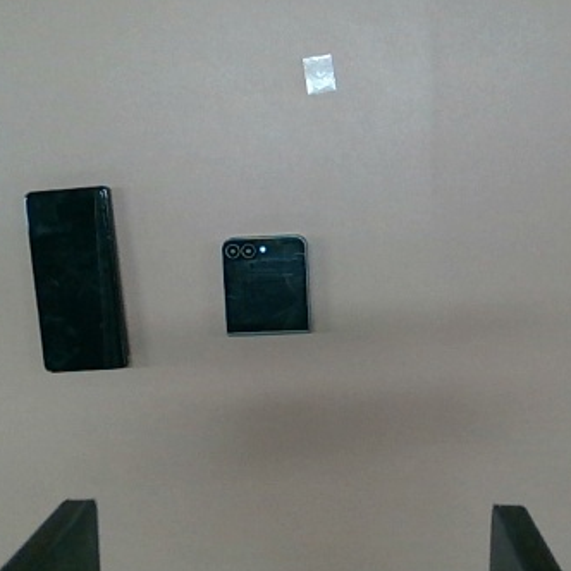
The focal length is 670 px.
Once the picture is given a quarter turn to the right, is the long black slab phone located at 76,279 positioned higher or lower than the small black flip phone located at 267,284?
higher
To shift a zoomed-in viewing window from the long black slab phone located at 76,279 over to the small black flip phone located at 267,284, would the window move left or right?
right
